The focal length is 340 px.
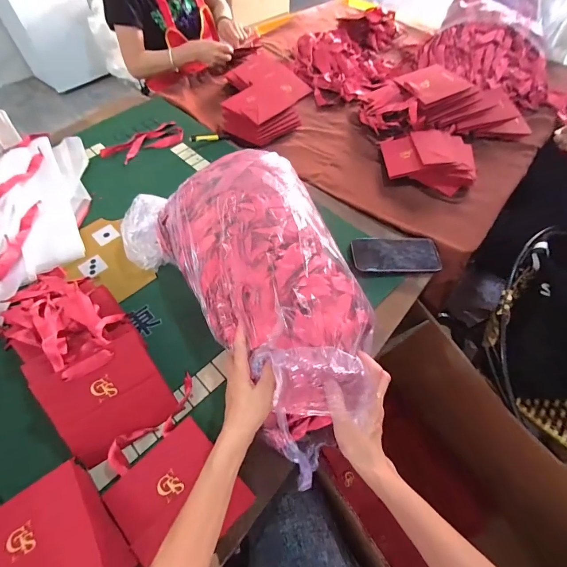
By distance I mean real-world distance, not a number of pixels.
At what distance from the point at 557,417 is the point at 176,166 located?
999mm

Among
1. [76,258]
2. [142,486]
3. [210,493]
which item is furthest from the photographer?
[76,258]

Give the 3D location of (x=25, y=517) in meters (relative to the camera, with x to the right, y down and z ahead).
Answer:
(-0.299, 0.272, 0.389)

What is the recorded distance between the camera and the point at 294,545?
1.548ft

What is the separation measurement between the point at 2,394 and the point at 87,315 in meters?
0.193

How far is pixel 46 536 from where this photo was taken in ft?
1.258

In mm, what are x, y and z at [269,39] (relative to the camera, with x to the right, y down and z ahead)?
(-51, -871, 1197)

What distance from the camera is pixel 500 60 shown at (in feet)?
2.984

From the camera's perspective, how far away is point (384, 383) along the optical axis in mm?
454

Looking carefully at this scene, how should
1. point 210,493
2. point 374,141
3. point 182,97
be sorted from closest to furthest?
point 210,493 → point 374,141 → point 182,97

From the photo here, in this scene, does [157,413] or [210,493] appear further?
[157,413]

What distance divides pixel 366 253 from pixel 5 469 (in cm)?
65.2

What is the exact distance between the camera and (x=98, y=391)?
45.6 cm

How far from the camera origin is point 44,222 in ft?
2.221

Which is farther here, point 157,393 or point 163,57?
point 163,57

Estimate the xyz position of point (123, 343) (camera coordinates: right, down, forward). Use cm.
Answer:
(-22.6, 8.5, 47.3)

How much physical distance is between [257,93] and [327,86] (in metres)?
0.240

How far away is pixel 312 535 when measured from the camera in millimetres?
480

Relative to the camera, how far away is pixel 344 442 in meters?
0.416

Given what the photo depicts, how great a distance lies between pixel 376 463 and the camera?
407mm

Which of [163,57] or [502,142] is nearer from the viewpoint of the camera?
[502,142]

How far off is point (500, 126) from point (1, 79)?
2354 mm

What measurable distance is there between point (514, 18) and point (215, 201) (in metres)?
0.991
